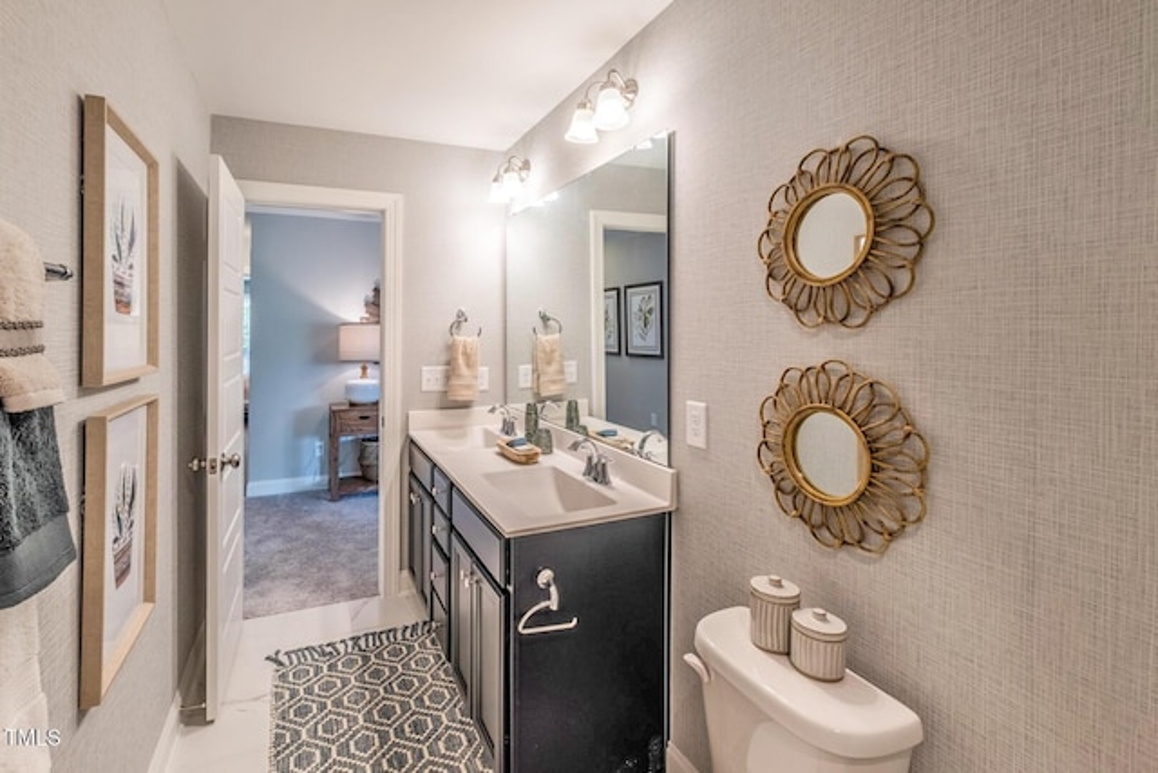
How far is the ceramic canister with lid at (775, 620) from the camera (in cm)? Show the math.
Edges: (775, 574), (775, 654)
True size ≈ 16.0 cm
Size in pixels = 654 - 574 = 80 px
Focal length ≈ 580 px
Distance from the camera = focal length × true size / size in pixels = 580 × 16.0 / 80 = 116.0 cm
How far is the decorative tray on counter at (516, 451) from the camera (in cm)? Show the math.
Edges: (497, 449), (541, 454)
True size ≈ 17.8 cm
Size in pixels = √((541 - 497)² + (454 - 449)²) = 44 px
Distance from the camera = focal length × true size / size in pixels = 580 × 17.8 / 44 = 234.6 cm
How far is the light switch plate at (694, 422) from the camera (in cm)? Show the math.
Edges: (696, 400), (696, 448)
True size ≈ 13.2 cm
Size in pixels = 448 - 400 = 48 px
Distance from the camera = focal length × true size / size in pixels = 580 × 13.2 / 48 = 159.5 cm
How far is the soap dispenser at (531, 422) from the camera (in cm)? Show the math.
Edges: (532, 402), (532, 442)
True size ≈ 18.1 cm
Size in pixels = 442 - 402 = 40 px
Distance from the camera = focal length × true size / size in pixels = 580 × 18.1 / 40 = 262.4 cm
